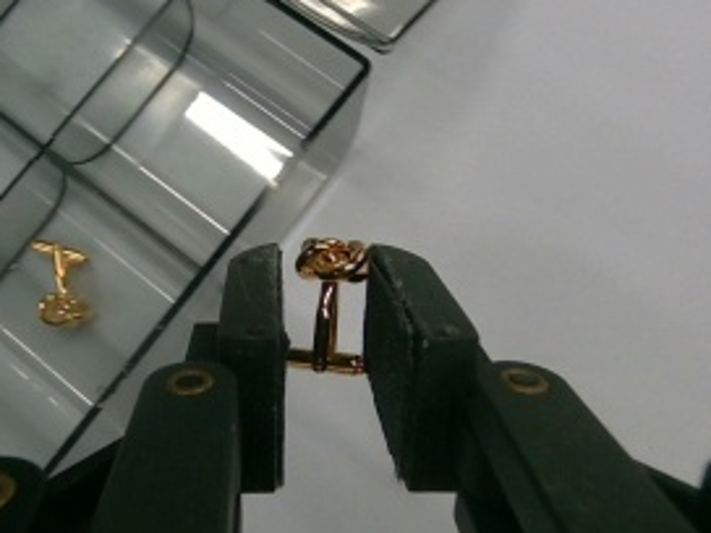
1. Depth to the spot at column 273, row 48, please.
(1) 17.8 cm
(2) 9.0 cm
1
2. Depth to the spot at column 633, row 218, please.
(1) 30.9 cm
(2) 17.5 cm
2
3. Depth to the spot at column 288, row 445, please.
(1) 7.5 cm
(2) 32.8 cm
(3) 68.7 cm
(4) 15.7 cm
4
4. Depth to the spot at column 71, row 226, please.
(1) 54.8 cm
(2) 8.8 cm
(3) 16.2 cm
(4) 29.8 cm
3
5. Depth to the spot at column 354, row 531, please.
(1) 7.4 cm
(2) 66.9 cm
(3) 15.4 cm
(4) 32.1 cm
3
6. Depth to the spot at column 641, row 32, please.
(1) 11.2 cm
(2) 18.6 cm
2
